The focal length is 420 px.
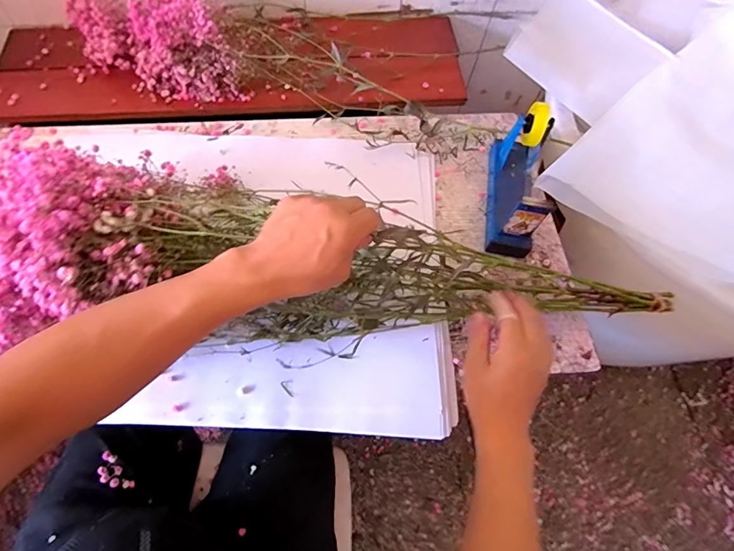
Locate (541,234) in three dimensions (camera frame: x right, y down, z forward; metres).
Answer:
(0.270, -0.063, 0.690)

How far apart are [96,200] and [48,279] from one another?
9.4 centimetres

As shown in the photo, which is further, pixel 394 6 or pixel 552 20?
pixel 394 6

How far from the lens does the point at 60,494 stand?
0.529m

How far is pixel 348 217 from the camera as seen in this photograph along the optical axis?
14.46 inches

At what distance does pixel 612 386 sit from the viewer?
1.258 m

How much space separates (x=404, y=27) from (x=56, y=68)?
0.706m

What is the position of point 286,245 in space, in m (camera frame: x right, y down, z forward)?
(-0.070, -0.025, 0.353)

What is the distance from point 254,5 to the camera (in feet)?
2.686

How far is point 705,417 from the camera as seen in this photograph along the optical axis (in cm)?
124.8

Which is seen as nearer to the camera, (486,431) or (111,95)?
(486,431)

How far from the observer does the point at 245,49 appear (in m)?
0.715

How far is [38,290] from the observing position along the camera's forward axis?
0.399 metres

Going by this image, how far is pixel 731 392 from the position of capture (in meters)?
1.263

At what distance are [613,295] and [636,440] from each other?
842 millimetres

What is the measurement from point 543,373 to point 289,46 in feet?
2.202

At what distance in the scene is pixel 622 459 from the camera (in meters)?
1.167

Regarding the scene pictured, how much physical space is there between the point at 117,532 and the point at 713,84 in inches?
39.00

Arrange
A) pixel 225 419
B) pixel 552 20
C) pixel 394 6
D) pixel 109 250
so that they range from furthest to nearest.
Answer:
1. pixel 394 6
2. pixel 552 20
3. pixel 225 419
4. pixel 109 250

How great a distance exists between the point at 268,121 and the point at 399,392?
0.517 meters

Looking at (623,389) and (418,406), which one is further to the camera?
(623,389)

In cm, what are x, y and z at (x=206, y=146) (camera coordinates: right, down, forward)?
(-27.5, -21.9, 69.3)

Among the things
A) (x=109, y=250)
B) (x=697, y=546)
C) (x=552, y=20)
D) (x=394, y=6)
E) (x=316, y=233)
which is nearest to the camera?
(x=316, y=233)
